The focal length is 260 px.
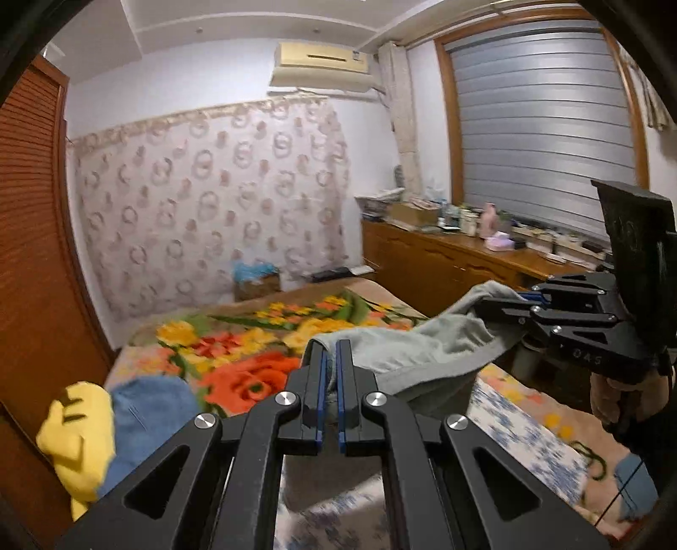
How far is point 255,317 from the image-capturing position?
127.8 centimetres

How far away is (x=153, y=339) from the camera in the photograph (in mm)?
1033

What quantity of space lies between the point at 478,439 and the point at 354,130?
95.04 inches

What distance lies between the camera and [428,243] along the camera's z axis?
5.429ft

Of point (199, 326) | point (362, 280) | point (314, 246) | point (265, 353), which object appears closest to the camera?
point (265, 353)

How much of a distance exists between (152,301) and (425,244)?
2082mm

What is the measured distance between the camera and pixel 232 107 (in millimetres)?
1543

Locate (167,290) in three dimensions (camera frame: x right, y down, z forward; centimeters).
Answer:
(-128.8, 4.1, 175.3)

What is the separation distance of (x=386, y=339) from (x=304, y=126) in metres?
2.145

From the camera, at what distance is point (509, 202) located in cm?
144.2

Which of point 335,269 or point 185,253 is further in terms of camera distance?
point 335,269

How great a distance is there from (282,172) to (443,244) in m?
1.299

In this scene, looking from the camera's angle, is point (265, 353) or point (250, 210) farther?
point (250, 210)

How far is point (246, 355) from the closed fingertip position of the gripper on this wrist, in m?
0.960

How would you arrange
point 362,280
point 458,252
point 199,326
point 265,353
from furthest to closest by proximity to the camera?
point 362,280
point 458,252
point 199,326
point 265,353

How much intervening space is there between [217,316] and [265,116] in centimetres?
151.9

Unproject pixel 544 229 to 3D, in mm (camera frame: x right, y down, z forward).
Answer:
(1307, -338, 1203)

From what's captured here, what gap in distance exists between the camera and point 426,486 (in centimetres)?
4.4

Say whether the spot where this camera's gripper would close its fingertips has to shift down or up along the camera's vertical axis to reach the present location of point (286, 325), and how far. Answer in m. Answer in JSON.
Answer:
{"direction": "down", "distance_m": 0.153}

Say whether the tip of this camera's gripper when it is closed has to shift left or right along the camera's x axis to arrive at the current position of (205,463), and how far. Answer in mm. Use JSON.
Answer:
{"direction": "left", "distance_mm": 33}

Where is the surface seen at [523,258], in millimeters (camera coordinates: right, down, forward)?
(1041, -144, 1155)

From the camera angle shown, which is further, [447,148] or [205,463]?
[447,148]

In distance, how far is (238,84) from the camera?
1487 millimetres

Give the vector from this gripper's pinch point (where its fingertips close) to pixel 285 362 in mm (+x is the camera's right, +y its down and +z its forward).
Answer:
(-174, 254, 801)

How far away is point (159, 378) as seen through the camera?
31.7cm

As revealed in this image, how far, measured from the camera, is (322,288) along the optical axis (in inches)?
61.36

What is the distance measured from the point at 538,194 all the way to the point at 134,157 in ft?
9.111
